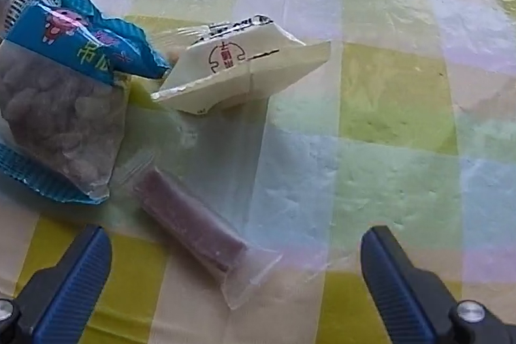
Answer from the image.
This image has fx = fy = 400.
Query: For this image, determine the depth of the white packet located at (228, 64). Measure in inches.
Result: Its depth is about 5.4 inches.
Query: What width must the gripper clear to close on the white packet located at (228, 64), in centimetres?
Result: Approximately 2.9 centimetres.
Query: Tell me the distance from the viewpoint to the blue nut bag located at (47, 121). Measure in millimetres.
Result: Looks like 132 millimetres.
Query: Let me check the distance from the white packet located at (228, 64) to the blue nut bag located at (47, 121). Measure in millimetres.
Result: Roughly 68 millimetres in a straight line.
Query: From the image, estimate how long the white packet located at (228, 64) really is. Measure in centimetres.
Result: close to 5.9 centimetres
